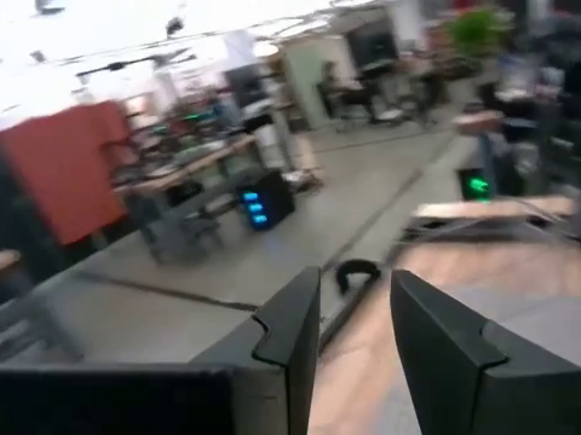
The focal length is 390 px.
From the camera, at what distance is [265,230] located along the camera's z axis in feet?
12.123

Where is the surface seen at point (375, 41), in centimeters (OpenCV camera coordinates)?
(116.6, -239.4, 524.0)

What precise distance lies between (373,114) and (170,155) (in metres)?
3.203

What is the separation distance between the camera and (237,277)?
2959 millimetres

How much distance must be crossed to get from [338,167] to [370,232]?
7.012ft

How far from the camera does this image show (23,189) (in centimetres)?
385.3

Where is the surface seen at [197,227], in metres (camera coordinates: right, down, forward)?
(-0.884, 0.101, 3.885)

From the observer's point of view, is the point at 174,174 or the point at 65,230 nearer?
the point at 174,174

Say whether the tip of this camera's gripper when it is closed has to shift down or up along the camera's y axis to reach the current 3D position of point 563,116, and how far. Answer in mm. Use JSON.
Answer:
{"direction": "up", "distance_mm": 142}

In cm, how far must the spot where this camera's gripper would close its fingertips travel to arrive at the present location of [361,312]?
59.9

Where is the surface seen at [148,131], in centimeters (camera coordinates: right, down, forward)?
(-134.5, -82.5, 387.1)

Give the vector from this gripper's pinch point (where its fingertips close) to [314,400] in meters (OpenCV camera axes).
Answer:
(0.013, 0.233, 0.427)

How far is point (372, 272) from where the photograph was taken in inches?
29.07

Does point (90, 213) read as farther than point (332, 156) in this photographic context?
No

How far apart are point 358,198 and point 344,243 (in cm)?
85.9

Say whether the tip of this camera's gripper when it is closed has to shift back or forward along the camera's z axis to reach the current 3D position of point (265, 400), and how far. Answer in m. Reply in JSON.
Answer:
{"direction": "back", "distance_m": 0.062}

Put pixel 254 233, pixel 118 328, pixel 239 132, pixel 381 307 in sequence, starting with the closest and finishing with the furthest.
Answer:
pixel 381 307, pixel 118 328, pixel 254 233, pixel 239 132

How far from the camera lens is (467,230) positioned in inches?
30.40

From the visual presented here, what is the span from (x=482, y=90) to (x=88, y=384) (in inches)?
81.50

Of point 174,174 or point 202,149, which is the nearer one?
point 174,174

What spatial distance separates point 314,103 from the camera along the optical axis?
18.504 ft

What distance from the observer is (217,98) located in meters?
4.426

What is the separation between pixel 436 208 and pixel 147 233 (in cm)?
339.9

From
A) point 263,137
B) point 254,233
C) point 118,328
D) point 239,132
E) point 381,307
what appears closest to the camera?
point 381,307

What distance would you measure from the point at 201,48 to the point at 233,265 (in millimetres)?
3218

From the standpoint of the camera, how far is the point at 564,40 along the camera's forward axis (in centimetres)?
45.9

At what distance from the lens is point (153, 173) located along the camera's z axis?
3443mm
